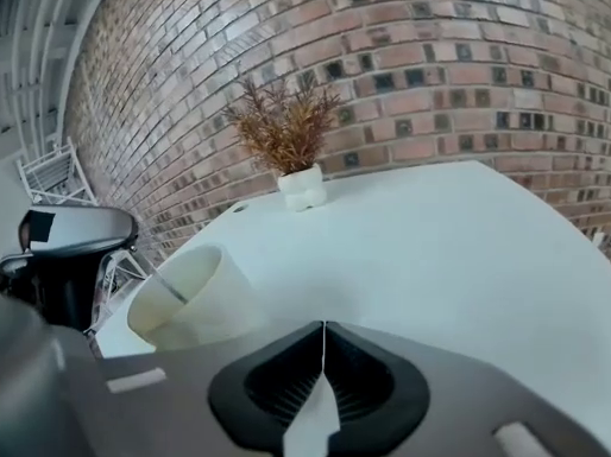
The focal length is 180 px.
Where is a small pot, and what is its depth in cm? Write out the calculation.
Position in the image: (302, 189)
Opposite edges: (284, 196), (322, 183)
Apparent size = √((322 − 284)² + (196 − 183)²) = 40 px
True size ≈ 8.3 cm
Distance = focal length × true size / apparent size = 180 × 8.3 / 40 = 37.4 cm
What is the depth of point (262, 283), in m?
0.223
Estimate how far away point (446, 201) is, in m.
0.265
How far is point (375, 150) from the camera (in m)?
0.451
